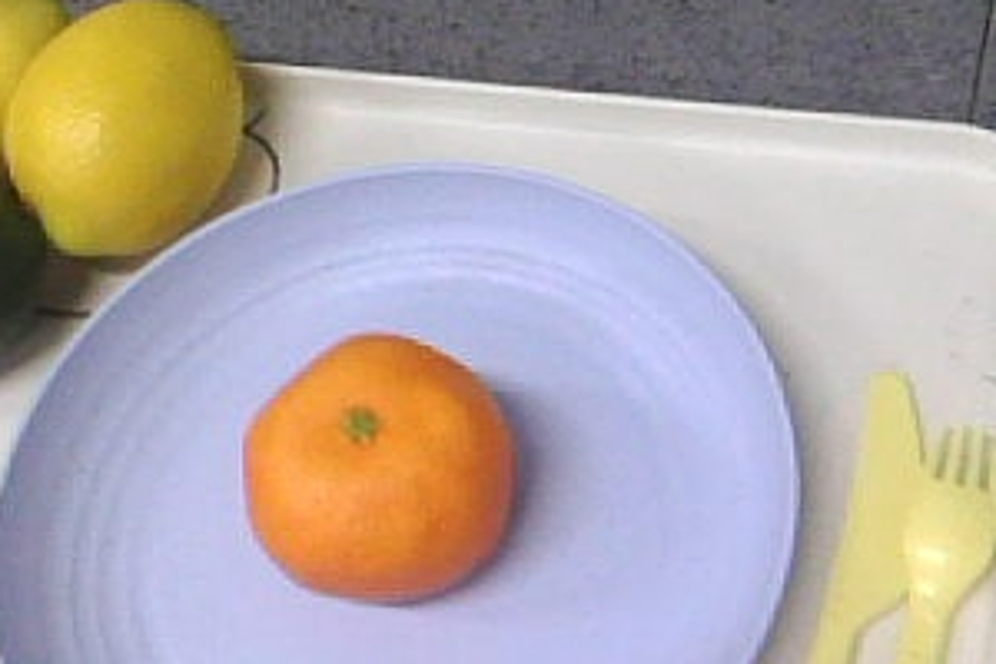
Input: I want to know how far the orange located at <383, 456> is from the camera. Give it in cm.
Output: 41.2 centimetres.
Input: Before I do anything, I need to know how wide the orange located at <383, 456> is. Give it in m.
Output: 0.070 metres.
